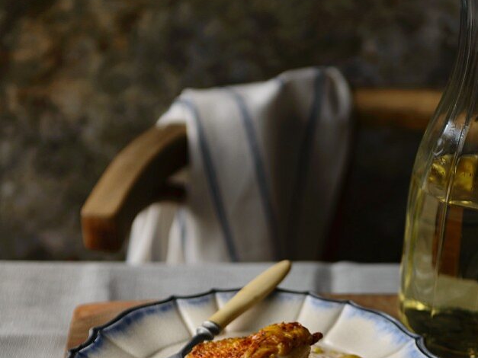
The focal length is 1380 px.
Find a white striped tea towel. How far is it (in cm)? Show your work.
Location: (254, 171)
Opposite edges: (143, 262), (344, 81)
Apparent size = sqrt((344 - 143)**2 + (262 - 81)**2) = 270 px
Real size ~ 28.3 cm
Depth = focal length * real size / apparent size = 1380 * 28.3 / 270 = 144.6 cm
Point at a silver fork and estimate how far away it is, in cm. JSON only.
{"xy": [203, 334], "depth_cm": 94.4}
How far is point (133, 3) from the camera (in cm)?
162.0
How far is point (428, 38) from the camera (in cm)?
162.1
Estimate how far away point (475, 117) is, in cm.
92.1
